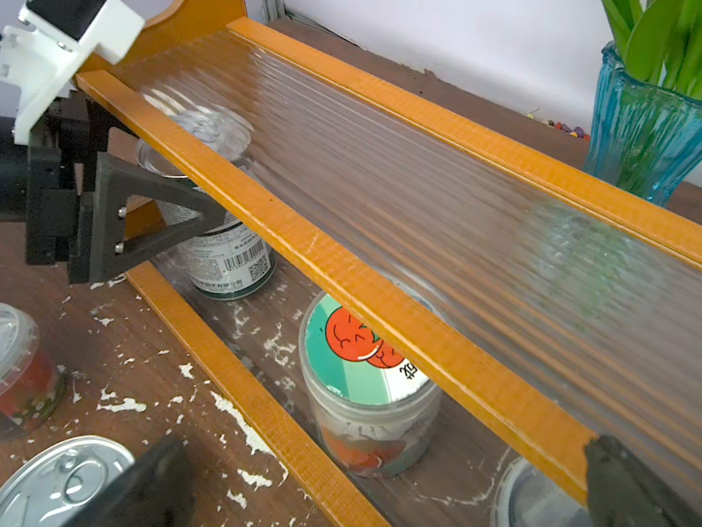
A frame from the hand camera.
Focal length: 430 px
camera depth of the barcode-labelled tin ... 32.2 cm
the spot at pixel (390, 11) camera range ... 64.1 cm
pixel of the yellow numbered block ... No yellow numbered block in view
the spot at pixel (571, 171) distance from viewpoint ... 22.3 cm
